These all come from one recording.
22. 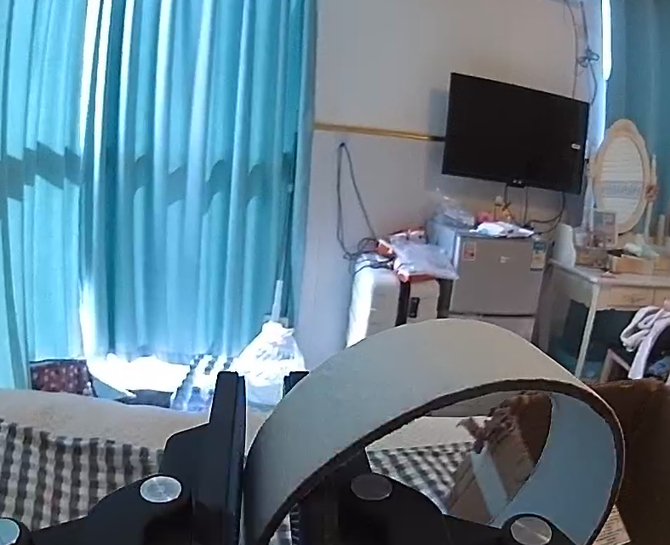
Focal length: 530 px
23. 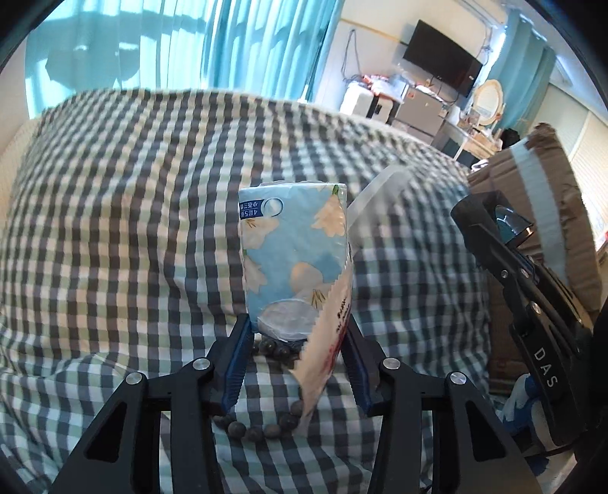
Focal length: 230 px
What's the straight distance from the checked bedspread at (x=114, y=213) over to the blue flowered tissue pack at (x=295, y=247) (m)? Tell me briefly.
~0.15 meters
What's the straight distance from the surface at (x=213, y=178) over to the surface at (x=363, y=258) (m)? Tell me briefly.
Close to 0.14 meters.
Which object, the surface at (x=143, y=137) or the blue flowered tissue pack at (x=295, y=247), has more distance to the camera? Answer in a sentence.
The surface at (x=143, y=137) is the farther one.
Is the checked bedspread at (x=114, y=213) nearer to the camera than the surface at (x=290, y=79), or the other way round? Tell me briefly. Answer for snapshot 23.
The checked bedspread at (x=114, y=213).
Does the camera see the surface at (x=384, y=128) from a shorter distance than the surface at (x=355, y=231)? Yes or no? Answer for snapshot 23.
No.
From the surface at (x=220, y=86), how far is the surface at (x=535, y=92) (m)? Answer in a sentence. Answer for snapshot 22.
The distance is about 1.37 meters.
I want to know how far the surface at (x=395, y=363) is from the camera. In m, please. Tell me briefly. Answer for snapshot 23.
0.07 meters or so.
